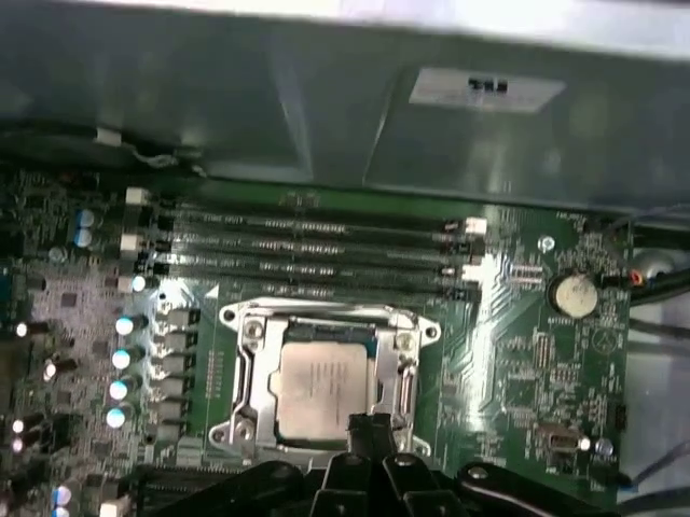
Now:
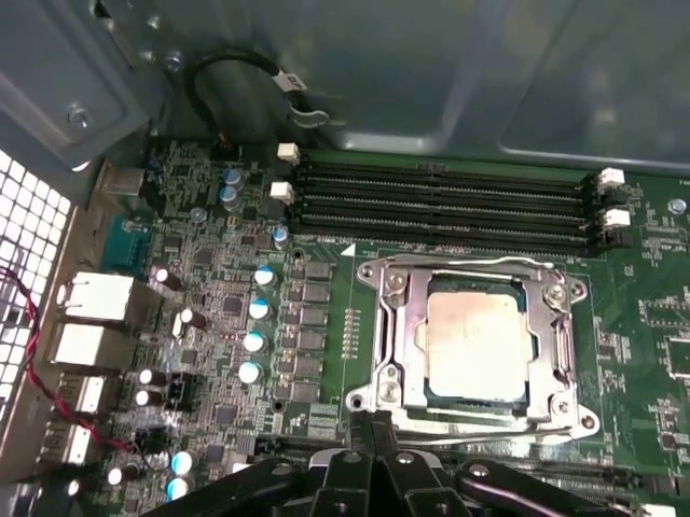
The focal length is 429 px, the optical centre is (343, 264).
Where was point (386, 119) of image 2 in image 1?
[240, 160]
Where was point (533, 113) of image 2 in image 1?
[388, 169]
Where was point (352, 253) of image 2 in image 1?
[215, 295]
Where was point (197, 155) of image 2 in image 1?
[51, 184]
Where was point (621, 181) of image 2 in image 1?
[482, 232]
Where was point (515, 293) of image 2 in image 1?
[369, 339]
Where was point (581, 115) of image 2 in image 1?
[439, 174]
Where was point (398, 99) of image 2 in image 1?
[242, 152]
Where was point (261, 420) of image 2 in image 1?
[134, 452]
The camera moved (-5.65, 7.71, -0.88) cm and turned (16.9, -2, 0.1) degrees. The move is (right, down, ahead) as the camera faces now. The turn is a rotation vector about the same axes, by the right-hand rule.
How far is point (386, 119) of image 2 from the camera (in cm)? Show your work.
Same point in image 1: (240, 160)
Lens distortion: small
With the camera's turn undone = (240, 160) rotated by (-16.9, 2, -0.1) degrees = (258, 289)
Shift in y = 289 - 119 = 170 px
Pixels from centre = 289 - 264 = 25 px
Depth = (focal length * move down - pixels from centre * move ahead) / shift = (429 * 7.71 - 25 * (-0.88)) / 170 = (3307.59 - (-22)) / 170 = 3329.59 / 170 = 19.6 cm
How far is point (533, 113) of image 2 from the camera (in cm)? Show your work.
Same point in image 1: (388, 169)
Lens distortion: small
With the camera's turn undone = (388, 169) rotated by (-16.9, 2, -0.1) degrees = (402, 297)
Shift in y = 297 - 113 = 184 px
Pixels from centre = 297 - 264 = 33 px
Depth = (focal length * move down - pixels from centre * move ahead) / shift = (429 * 7.71 - 33 * (-0.88)) / 184 = (3307.59 - (-29.04)) / 184 = 3336.63 / 184 = 18.1 cm
